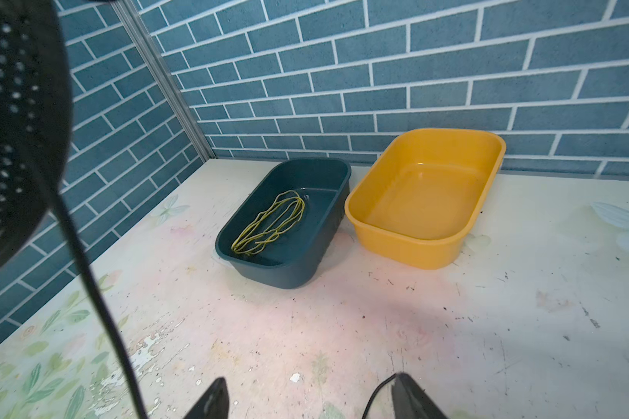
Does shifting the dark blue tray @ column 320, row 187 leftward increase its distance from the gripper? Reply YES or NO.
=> NO
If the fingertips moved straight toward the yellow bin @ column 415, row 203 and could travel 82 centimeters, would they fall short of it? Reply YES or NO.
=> NO
